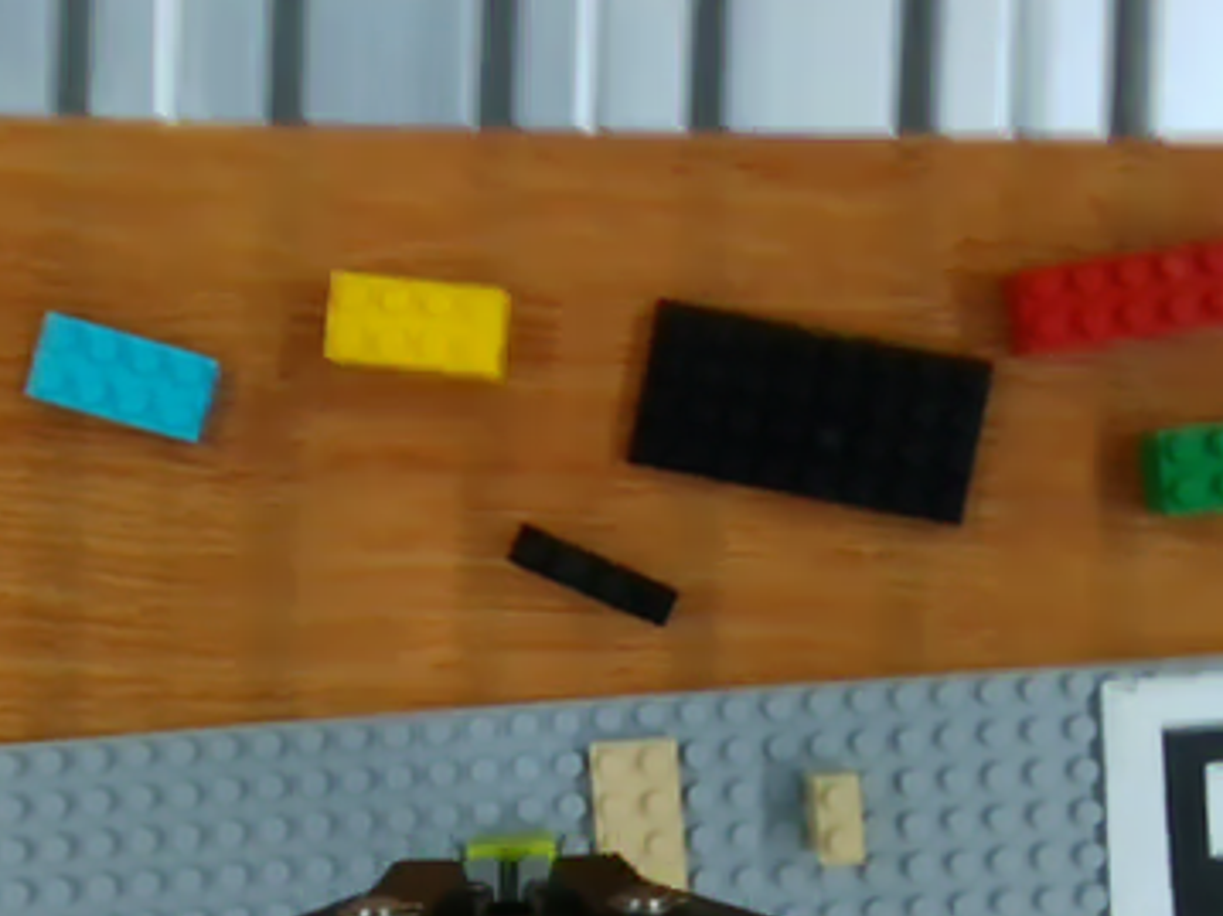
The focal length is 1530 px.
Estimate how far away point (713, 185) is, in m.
0.29
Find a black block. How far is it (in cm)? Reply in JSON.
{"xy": [792, 410], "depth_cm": 28.3}
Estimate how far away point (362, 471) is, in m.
0.29
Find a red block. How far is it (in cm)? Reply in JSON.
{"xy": [1163, 294], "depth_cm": 27.7}
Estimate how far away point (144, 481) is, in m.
0.29
